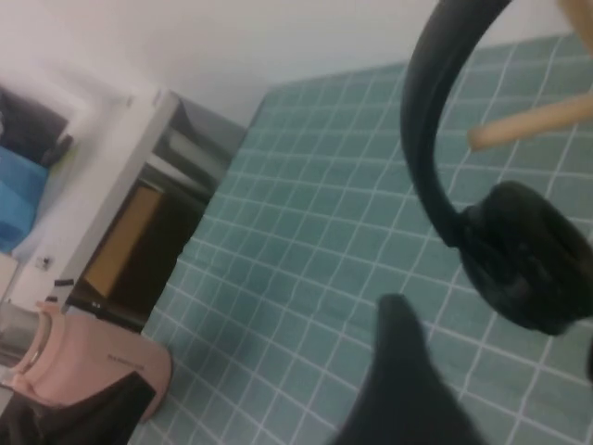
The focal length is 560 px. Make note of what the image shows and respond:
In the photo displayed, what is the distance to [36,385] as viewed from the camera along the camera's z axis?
1.997 ft

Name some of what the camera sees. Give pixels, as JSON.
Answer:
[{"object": "ear cup", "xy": [523, 264]}]

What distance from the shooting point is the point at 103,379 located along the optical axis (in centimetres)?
64.8

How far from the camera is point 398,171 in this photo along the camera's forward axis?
2.061 feet

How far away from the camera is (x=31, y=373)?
0.604 metres
